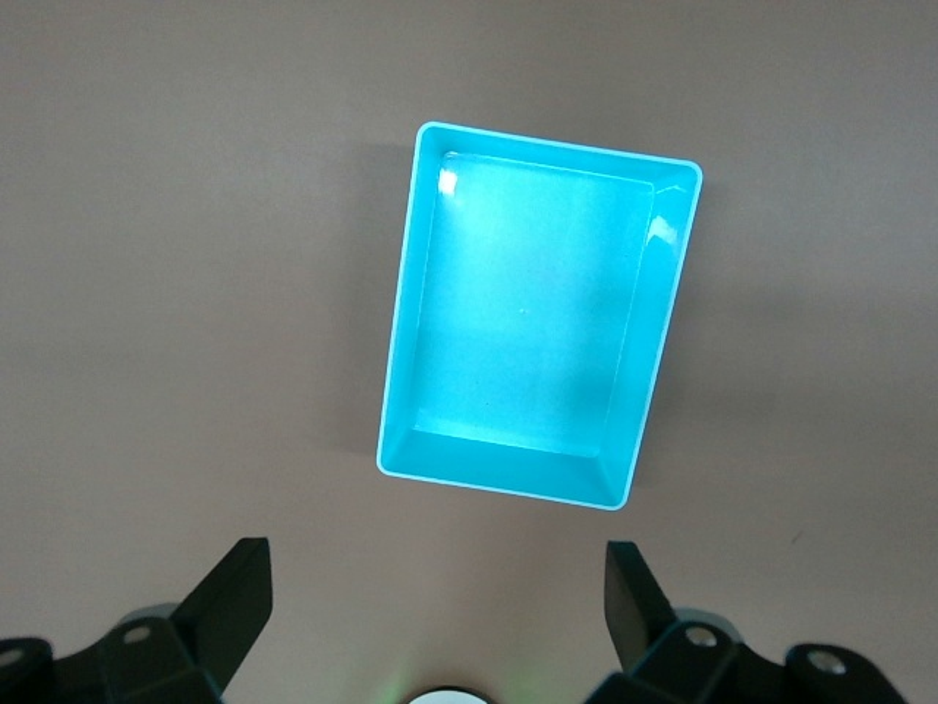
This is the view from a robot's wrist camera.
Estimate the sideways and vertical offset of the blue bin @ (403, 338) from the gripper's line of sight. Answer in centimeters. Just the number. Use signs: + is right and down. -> (-5.9, -4.7)
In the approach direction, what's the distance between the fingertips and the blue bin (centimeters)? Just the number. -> 39.7
